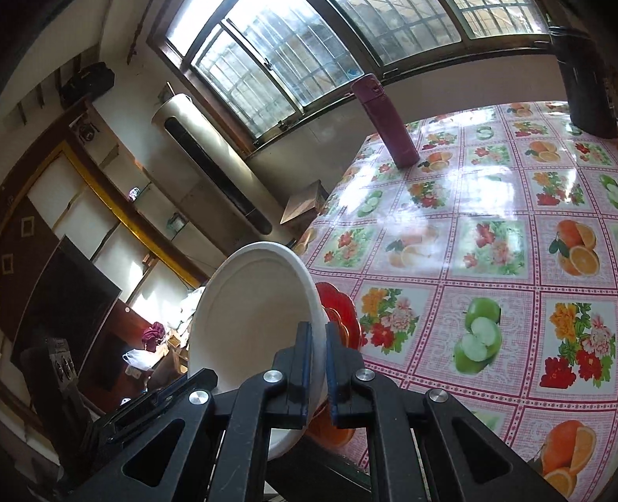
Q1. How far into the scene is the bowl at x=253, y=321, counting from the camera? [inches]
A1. around 7.6 inches

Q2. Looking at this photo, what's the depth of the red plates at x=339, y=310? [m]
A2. around 0.284 meters

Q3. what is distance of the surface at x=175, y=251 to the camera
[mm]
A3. around 1815 millimeters

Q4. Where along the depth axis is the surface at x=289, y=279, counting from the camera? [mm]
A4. around 168 millimeters

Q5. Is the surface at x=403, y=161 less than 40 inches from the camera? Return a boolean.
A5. true

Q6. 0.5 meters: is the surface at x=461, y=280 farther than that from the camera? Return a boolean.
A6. false

